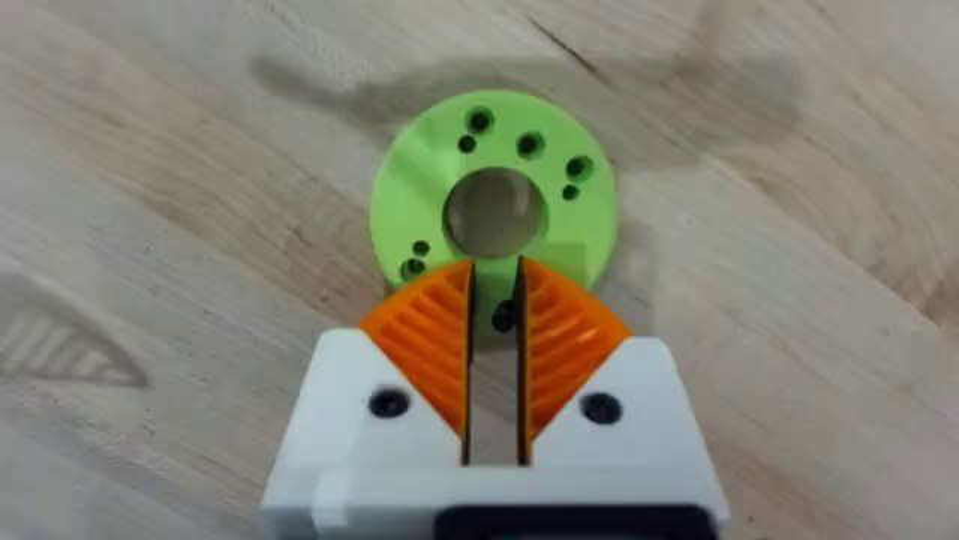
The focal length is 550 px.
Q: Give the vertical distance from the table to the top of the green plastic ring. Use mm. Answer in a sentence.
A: It reaches 34 millimeters.
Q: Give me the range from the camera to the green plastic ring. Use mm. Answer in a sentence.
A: The green plastic ring sits about 177 millimeters away.
